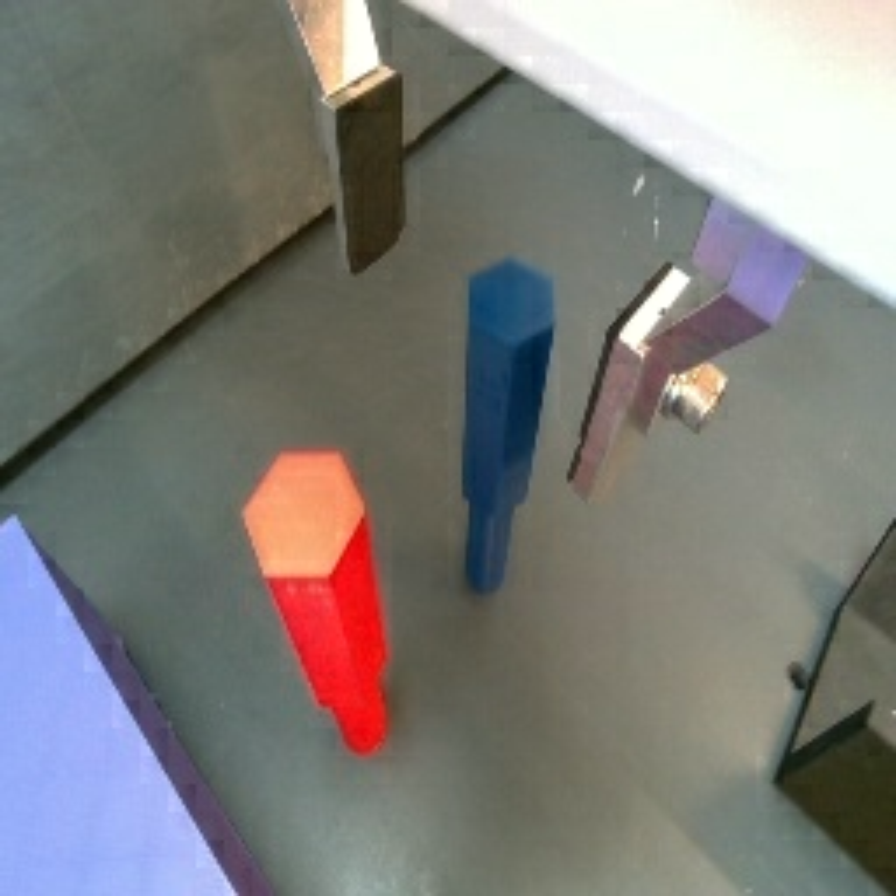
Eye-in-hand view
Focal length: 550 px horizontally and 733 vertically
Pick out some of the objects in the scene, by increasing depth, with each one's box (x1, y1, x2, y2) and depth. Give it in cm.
red hexagonal peg: [245, 452, 388, 752], 9.9 cm
purple plastic block: [0, 518, 273, 896], 12.2 cm

